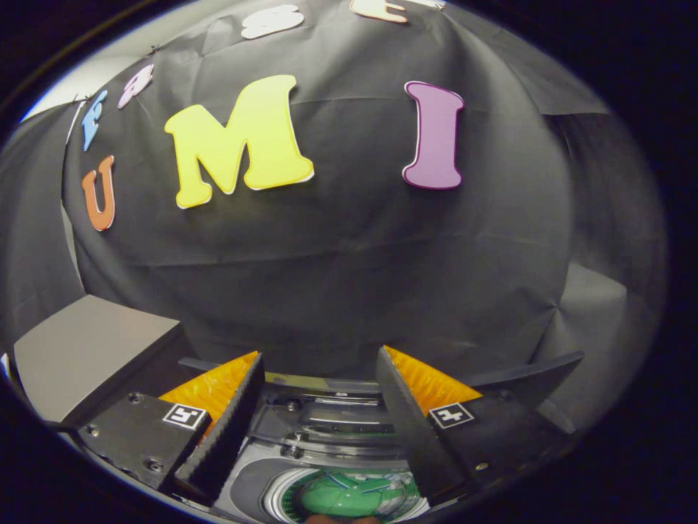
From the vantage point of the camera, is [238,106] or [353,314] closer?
[238,106]

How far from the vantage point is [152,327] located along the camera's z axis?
19.7 cm

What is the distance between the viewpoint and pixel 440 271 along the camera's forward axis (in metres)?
0.531

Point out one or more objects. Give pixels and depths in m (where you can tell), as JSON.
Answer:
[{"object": "washing machine", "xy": [324, 437]}, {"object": "drum", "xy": [342, 498]}, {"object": "black cloth booth wall", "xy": [362, 277], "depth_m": 0.548}]

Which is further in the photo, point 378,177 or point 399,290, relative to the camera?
point 399,290

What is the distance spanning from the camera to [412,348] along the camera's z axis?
62.2cm

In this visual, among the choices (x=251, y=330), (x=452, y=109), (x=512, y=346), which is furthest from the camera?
(x=251, y=330)

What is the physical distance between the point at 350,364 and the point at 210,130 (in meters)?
0.853

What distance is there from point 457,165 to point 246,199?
0.479 meters

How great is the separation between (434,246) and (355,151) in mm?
292

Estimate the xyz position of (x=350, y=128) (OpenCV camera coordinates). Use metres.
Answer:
(0.010, -0.312, 0.405)

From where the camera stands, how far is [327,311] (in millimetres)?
591

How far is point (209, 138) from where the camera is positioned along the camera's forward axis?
0.408 meters

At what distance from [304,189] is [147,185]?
0.508 meters

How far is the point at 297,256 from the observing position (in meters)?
0.531

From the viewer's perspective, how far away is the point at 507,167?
39.4 centimetres

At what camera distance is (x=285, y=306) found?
58.9 centimetres

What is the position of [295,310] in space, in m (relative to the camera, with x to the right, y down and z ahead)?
(-0.138, 0.146, 0.592)
